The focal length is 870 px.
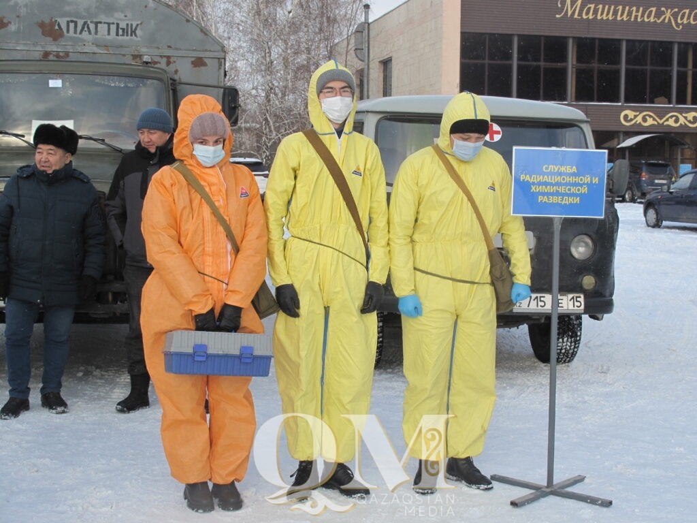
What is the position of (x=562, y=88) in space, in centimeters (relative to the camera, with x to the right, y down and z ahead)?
(979, -792, 3969)

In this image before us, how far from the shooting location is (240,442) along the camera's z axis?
3.99 m

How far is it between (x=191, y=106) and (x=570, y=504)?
8.47 ft

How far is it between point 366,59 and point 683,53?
26.4m

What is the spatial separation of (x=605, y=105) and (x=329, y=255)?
3832 centimetres

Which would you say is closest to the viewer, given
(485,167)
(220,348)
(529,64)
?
(220,348)

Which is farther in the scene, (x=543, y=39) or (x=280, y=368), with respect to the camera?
(x=543, y=39)

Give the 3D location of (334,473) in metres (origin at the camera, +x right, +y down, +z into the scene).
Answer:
(-0.07, 1.03, 4.22)

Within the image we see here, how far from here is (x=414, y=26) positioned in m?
39.6

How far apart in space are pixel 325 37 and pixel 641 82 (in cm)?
1640

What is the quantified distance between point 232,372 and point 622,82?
3936 cm

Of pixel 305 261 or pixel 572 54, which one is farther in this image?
pixel 572 54

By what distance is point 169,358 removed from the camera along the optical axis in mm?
3764

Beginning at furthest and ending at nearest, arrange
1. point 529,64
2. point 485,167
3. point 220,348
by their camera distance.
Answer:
point 529,64
point 485,167
point 220,348

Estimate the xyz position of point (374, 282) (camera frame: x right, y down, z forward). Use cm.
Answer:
(12, 10, 416)

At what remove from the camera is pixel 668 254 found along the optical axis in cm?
1523

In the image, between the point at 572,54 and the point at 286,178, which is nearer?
the point at 286,178

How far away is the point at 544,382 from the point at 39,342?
4532 millimetres

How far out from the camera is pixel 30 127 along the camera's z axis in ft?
22.0

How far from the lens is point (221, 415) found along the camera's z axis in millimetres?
3988

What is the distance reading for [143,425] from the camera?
531 cm

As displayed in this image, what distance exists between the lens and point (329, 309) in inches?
162

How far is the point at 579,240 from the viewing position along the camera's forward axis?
6.62m
